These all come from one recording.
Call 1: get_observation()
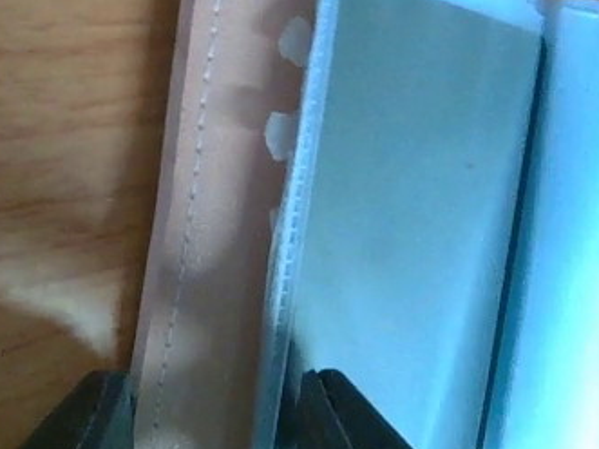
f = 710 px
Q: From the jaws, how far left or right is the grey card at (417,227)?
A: 1.2 in right.
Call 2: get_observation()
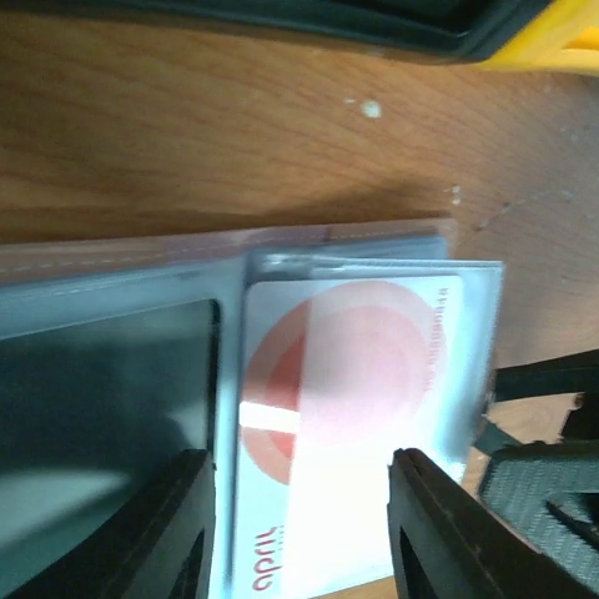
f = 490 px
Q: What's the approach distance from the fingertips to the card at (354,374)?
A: Around 1.1 in.
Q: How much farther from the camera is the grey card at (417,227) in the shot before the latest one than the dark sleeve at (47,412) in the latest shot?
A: 1.1 in.
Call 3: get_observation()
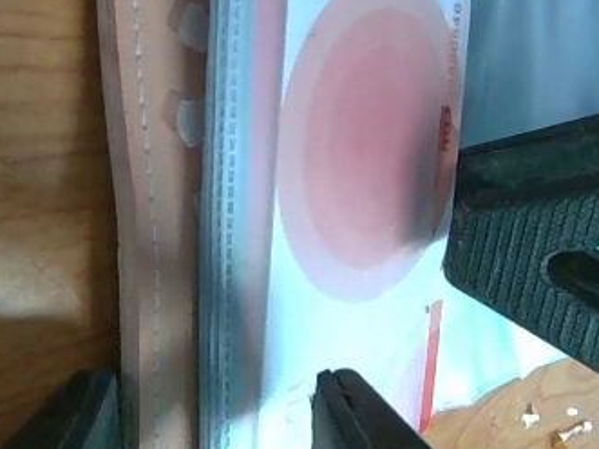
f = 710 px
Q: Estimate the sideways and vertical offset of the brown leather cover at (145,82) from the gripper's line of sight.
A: 0.3 in left, 1.7 in up.
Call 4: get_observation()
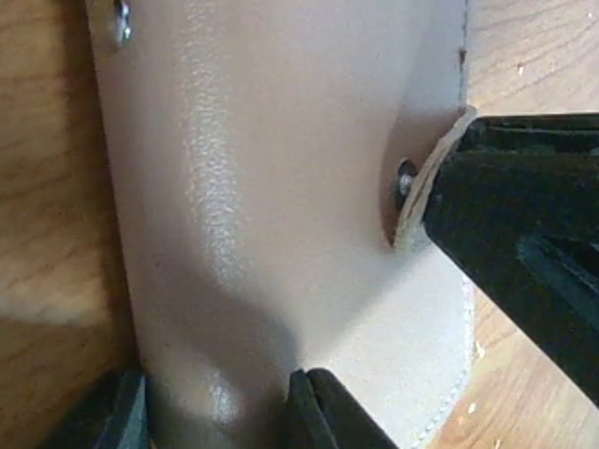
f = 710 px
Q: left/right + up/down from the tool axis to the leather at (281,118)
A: 0.3 in right, 1.5 in up.
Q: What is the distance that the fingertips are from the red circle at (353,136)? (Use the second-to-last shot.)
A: Around 1.8 in.
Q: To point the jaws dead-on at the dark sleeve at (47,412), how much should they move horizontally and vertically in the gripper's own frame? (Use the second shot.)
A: 1.7 in left, 0.8 in up.
